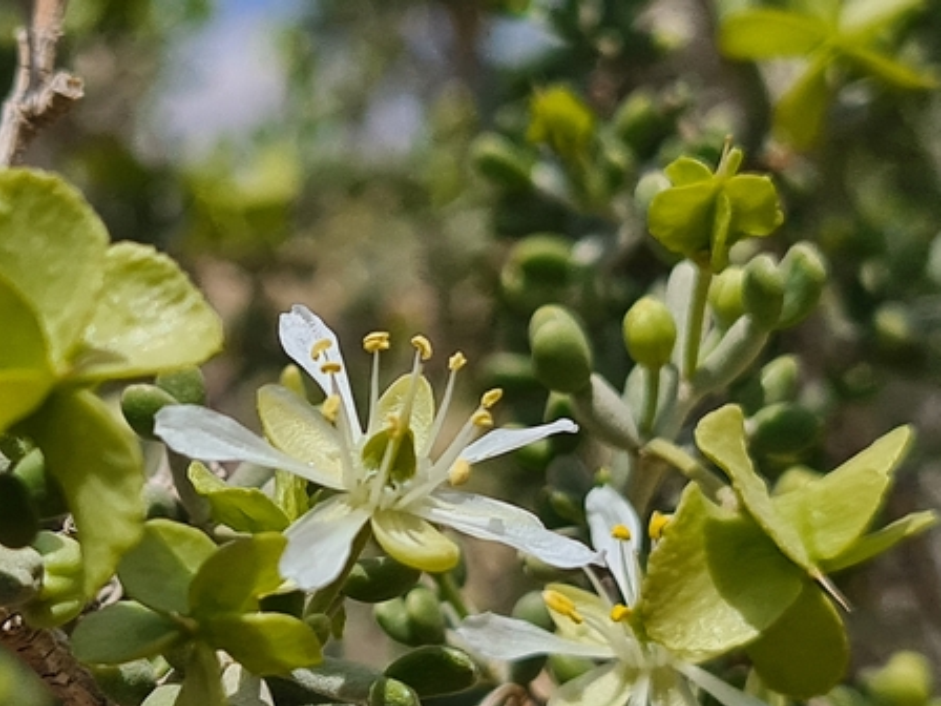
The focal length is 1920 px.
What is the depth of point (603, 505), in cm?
12.4
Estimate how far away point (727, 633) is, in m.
0.11
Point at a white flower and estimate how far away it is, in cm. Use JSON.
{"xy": [374, 463], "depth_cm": 11.0}
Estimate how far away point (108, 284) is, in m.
0.10
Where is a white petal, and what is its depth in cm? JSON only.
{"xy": [503, 526], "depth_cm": 10.8}
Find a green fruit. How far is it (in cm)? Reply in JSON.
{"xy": [435, 671], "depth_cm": 10.9}
